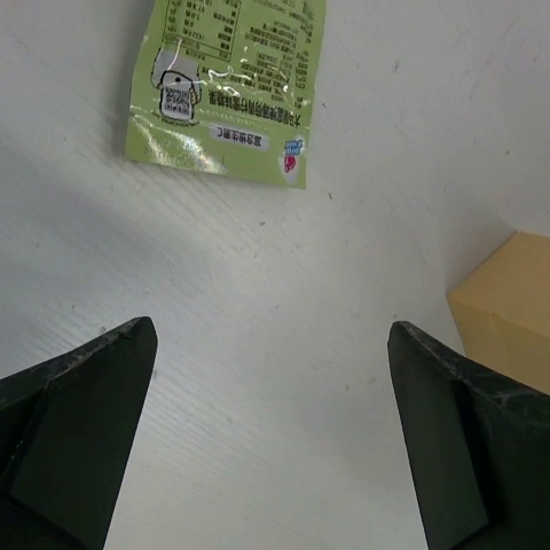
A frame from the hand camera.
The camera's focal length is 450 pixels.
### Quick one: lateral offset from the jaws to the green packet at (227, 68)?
2.2 centimetres to the left.

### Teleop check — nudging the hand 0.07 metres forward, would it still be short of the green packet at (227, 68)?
Yes.

